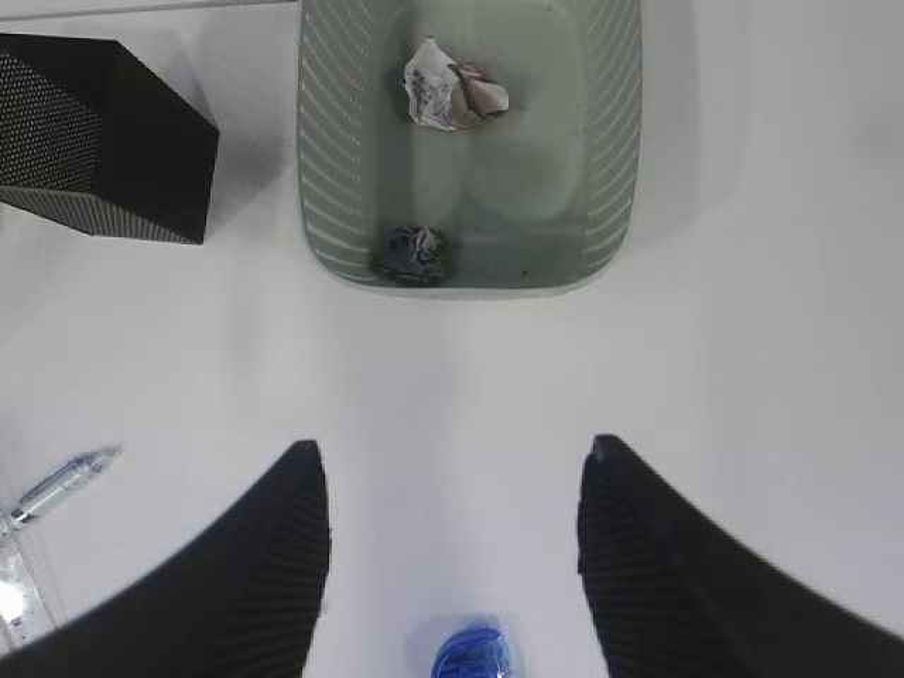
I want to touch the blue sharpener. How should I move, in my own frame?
Right: 13 millimetres, down: 235 millimetres, forward: 151 millimetres
